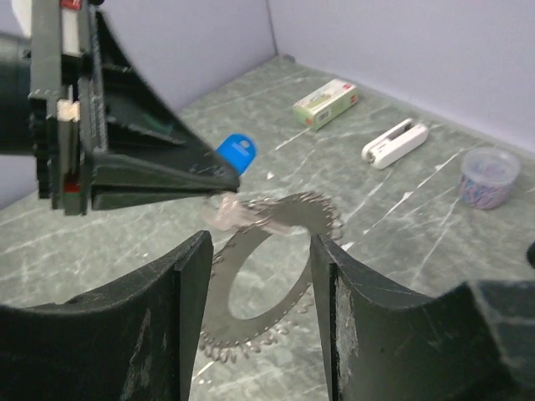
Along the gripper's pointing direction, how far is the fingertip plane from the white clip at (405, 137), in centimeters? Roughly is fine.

30 cm.

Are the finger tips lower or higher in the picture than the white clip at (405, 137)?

Lower.

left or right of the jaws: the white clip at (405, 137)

Right.

